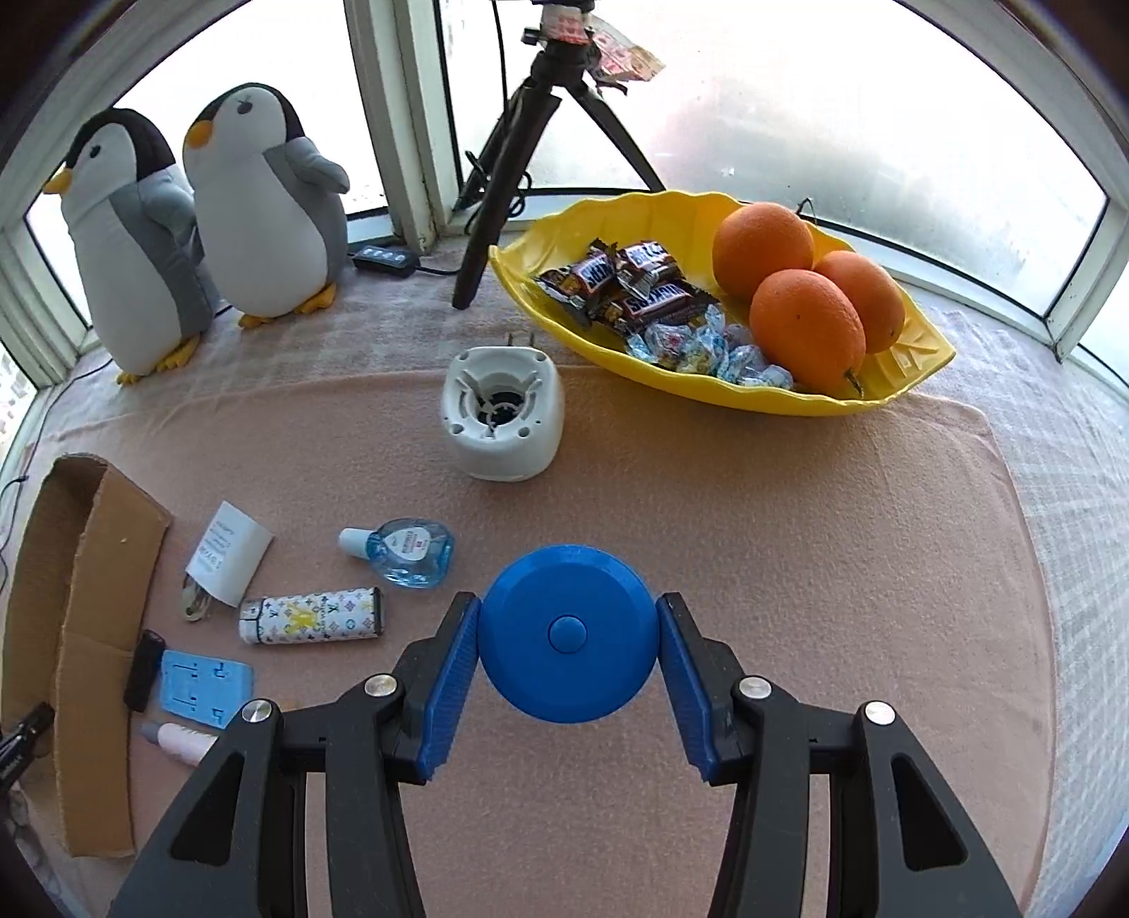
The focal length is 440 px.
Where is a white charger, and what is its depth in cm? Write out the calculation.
Location: (503, 396)
Edge pixels: (490, 346), (517, 481)
Span in the image = √((517 - 490)² + (481 - 346)²) = 138 px
Real span ≈ 6.2 cm
Distance = focal length · real span / span in the image = 440 · 6.2 / 138 = 19.8 cm
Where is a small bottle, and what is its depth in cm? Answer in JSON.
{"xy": [409, 553], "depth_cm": 17.8}
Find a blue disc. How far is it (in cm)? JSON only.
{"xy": [566, 623], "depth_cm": 10.5}
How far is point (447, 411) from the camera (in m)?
0.177
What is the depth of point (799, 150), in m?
0.265
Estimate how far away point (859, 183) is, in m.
0.278
